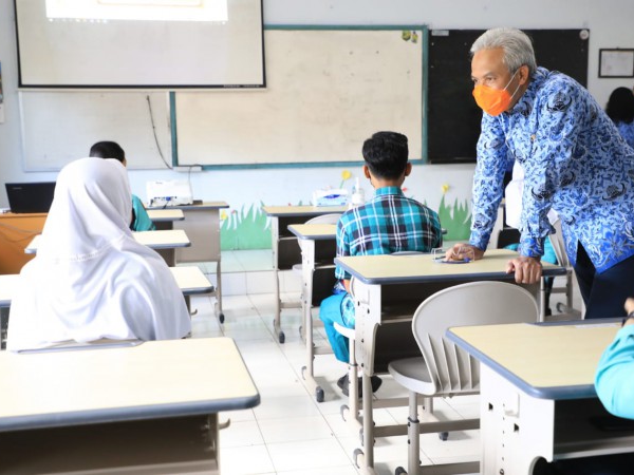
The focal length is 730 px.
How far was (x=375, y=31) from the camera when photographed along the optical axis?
23.3 ft

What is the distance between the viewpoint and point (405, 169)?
9.50 ft

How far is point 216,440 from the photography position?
148 cm

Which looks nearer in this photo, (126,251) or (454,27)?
(126,251)

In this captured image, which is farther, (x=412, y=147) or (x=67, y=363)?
(x=412, y=147)

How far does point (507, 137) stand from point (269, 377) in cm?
208

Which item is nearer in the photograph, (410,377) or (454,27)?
(410,377)

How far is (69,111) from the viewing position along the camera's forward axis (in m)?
6.57

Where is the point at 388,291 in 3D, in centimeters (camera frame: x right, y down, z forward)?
(28, 22, 291)

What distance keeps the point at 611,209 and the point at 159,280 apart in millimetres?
1358

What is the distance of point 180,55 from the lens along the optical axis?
6.69m

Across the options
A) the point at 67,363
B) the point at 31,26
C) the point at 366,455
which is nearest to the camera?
the point at 67,363

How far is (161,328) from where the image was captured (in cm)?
214

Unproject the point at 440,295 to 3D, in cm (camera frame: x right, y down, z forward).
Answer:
(37, 17, 218)

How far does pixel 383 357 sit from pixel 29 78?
493 centimetres

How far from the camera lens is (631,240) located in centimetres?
217

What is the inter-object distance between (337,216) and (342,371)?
92 cm

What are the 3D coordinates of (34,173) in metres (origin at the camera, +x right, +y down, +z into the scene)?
(-2.54, -0.57, 6.61)

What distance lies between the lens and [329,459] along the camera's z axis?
2.85 meters

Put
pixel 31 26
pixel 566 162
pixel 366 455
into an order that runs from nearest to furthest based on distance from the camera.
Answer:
pixel 566 162 → pixel 366 455 → pixel 31 26

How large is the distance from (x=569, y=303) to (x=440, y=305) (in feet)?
10.0

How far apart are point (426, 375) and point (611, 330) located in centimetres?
79

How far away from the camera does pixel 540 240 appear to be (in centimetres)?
227
